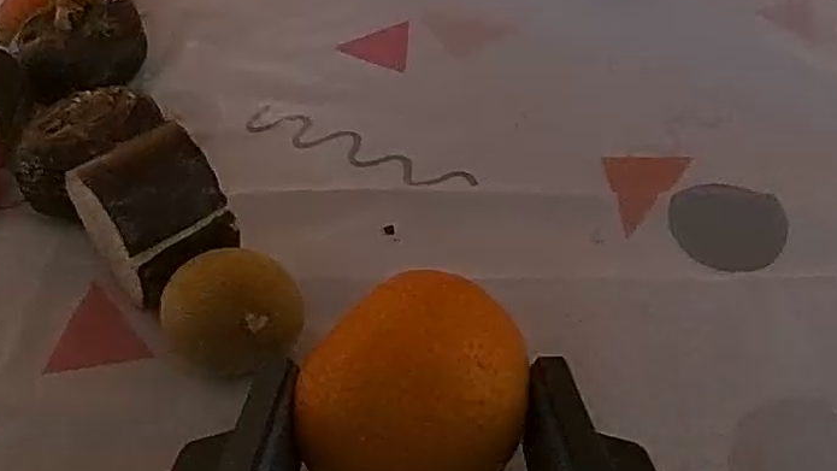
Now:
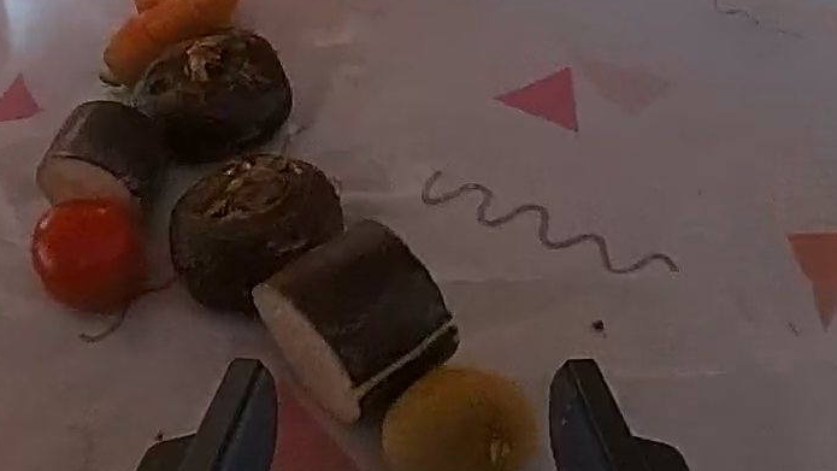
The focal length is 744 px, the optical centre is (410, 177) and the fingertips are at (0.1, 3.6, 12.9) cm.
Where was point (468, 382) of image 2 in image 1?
[234, 259]
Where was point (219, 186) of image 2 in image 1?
[60, 108]
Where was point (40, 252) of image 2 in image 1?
out of view
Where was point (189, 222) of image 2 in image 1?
[29, 137]
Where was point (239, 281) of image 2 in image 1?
[65, 187]
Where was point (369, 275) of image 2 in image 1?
[150, 159]
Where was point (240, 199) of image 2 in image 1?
[73, 117]
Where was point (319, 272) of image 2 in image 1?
[111, 158]
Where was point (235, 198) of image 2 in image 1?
[69, 116]
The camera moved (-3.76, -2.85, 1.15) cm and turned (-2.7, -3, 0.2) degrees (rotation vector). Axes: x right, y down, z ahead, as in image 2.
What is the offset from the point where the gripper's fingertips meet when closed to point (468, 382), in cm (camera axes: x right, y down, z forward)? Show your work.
Same point in image 1: (234, 259)
Lens distortion: small
With the camera's turn undone = (234, 259) rotated by (2.7, 3, -0.2) degrees = (276, 224)
Disparity in x = 276 - 468 = -192 px
Pixels from centre = 276 - 410 = -134 px
Depth = (focal length · move right - pixels from centre · move ahead) / disparity = (744 · (-3.76) - (-134) · 1.15) / (-192) = (-2797.44 - (-154.1)) / (-192) = -2643.34 / (-192) = 13.8 cm
Right of the camera = (x - centre x) · depth / focal length = (468 - 410) · 13.8 / 744 = 1.1 cm
Down from the camera = (y - centre y) · depth / focal length = (382 - 177) · 13.8 / 744 = 3.8 cm
From the fingertips = (right, down, depth) - fingertips = (1.1, 3.8, 13.8) - (0.1, 3.6, 12.9) = (1.0, 0.2, 0.9) cm
Would closing now pinch that exact spot? maybe
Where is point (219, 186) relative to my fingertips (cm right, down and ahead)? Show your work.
Same point in image 1: (60, 108)
Lens distortion: too large to triangulate
Depth by eye ≈ 17.3 cm
Right of the camera ≈ -4.6 cm
Down from the camera ≈ 0.2 cm
From the fingertips = (right, down, depth) - fingertips = (-4.6, 0.2, 17.3) - (0.1, 3.6, 12.9) = (-4.7, -3.4, 4.4) cm
Would closing now pinch that exact spot? no
